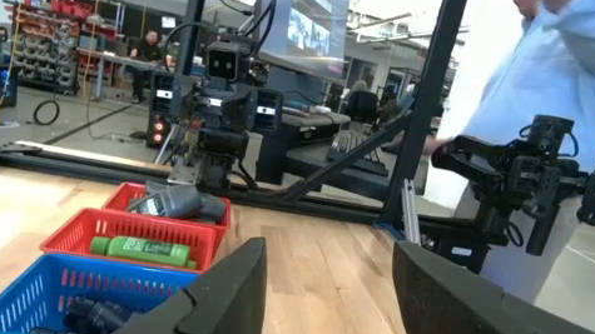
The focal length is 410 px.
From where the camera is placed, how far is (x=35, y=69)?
13.110 feet

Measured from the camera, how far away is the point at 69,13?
12.832 ft

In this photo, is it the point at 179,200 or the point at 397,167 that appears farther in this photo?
the point at 397,167

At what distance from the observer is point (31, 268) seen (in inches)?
12.78

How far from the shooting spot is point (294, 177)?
3.701 feet

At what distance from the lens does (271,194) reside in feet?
2.693

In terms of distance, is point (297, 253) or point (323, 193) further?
point (323, 193)

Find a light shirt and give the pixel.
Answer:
(574, 69)

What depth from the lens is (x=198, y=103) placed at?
567mm

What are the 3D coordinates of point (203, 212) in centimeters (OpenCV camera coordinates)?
(-12.4, 6.0, 53.1)

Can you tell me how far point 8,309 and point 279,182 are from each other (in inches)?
33.40

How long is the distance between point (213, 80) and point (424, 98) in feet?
1.329

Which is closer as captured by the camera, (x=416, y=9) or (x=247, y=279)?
(x=247, y=279)

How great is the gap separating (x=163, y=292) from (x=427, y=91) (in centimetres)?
60.3

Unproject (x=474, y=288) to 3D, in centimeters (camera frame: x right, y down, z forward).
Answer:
(3.3, 2.3, 7.4)

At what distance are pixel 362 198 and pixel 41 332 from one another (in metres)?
0.765

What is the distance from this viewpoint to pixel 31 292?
0.321 m

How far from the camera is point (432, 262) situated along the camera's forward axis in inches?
3.48
